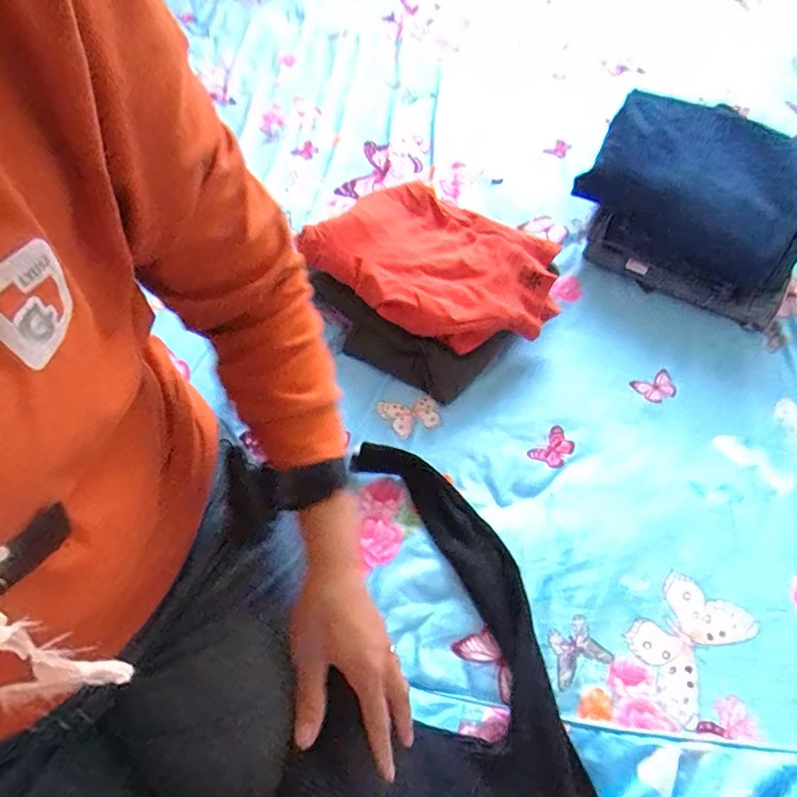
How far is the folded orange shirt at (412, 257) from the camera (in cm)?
65.7
